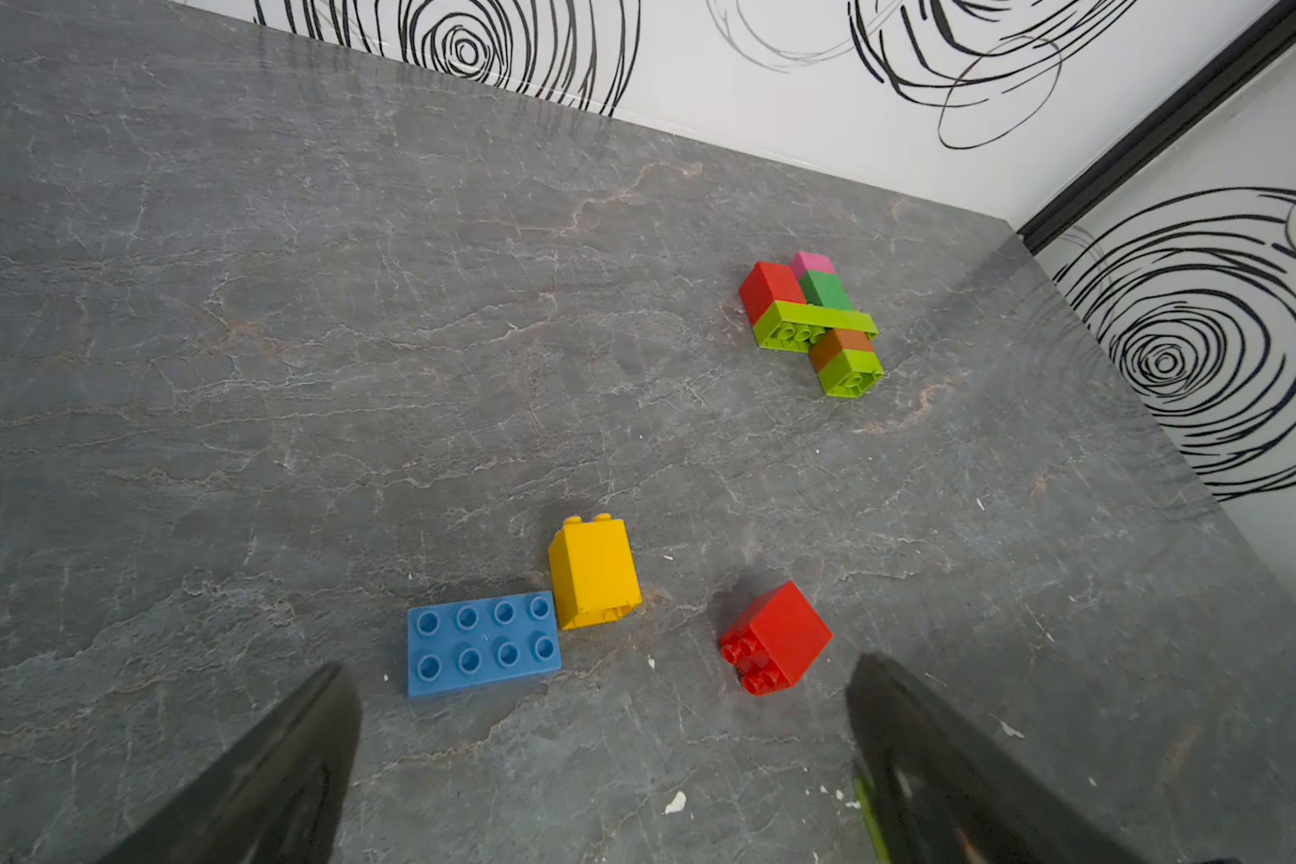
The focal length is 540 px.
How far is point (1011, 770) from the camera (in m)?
0.065
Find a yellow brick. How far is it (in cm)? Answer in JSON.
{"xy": [593, 573], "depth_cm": 25.0}
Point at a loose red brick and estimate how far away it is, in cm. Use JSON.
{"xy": [774, 637], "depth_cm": 26.2}
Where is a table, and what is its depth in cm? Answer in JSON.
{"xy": [168, 404], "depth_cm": 25.6}
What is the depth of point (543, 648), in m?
0.236
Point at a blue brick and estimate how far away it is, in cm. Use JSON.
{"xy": [483, 642], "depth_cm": 23.0}
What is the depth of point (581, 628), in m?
0.266
